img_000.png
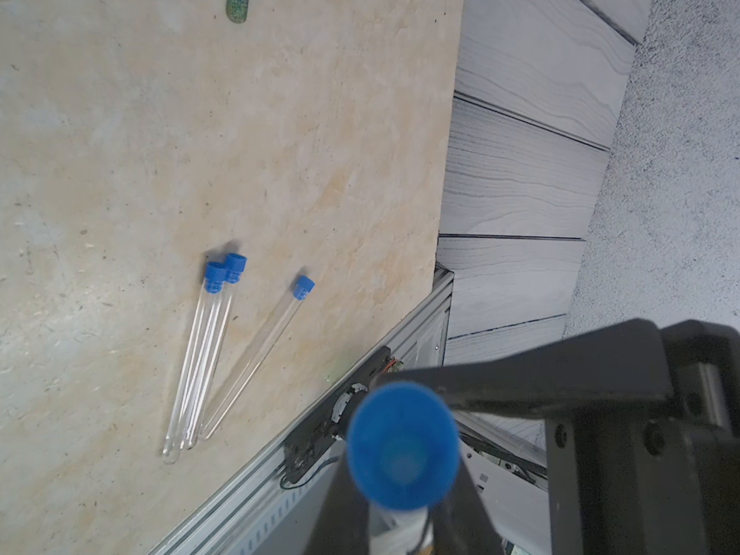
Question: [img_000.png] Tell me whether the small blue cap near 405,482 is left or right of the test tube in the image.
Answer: right

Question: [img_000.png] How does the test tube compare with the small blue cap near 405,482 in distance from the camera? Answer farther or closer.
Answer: farther

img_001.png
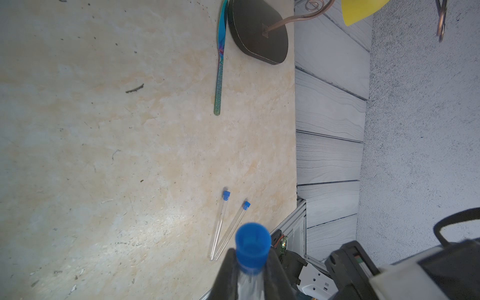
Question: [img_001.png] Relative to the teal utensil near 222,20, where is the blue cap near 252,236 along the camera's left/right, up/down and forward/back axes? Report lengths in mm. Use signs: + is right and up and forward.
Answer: (+52, -308, -281)

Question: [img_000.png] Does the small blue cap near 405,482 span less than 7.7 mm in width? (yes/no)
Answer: no

